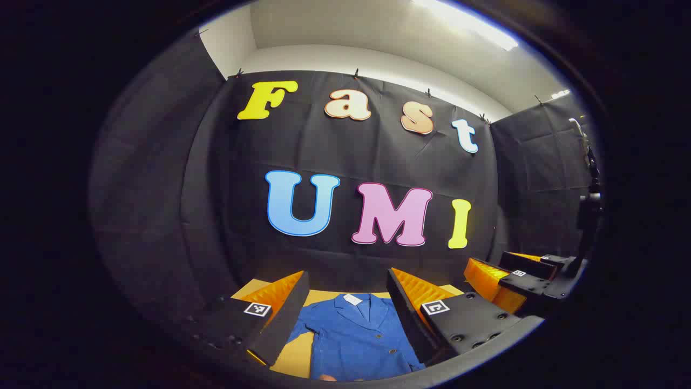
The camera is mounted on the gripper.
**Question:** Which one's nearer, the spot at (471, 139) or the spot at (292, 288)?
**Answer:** The spot at (292, 288).

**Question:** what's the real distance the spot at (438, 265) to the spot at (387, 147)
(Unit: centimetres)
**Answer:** 63.2 centimetres.

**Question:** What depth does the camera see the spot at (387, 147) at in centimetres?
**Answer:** 65.3 centimetres.

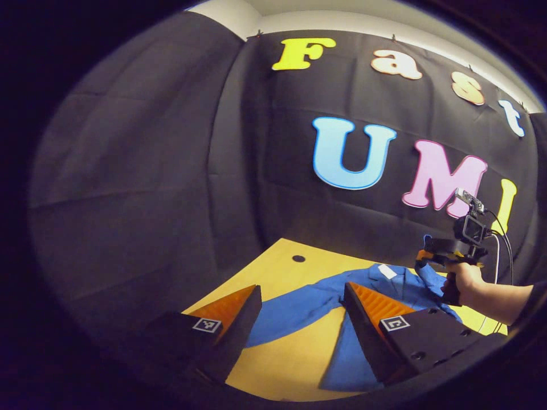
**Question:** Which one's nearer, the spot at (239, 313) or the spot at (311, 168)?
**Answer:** The spot at (239, 313).

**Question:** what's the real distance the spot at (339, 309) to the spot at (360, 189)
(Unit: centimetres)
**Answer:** 47.5 centimetres.

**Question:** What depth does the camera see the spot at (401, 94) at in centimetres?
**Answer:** 43.0 centimetres.

